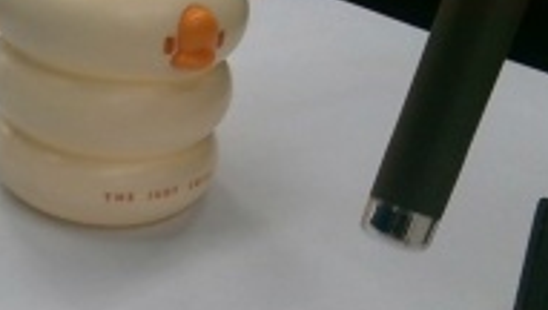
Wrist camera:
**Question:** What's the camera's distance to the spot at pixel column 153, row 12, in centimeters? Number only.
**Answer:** 20.6

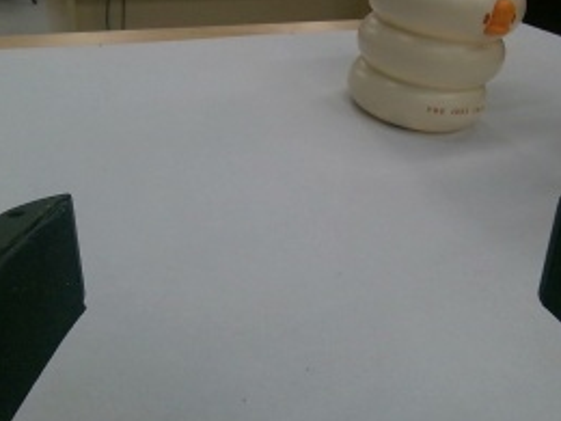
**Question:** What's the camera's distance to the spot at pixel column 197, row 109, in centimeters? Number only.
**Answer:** 31.7

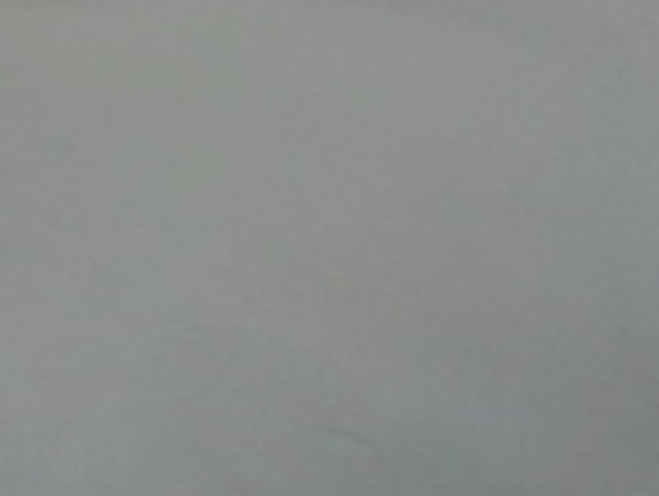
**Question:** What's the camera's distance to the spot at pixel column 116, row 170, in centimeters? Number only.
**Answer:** 22.3

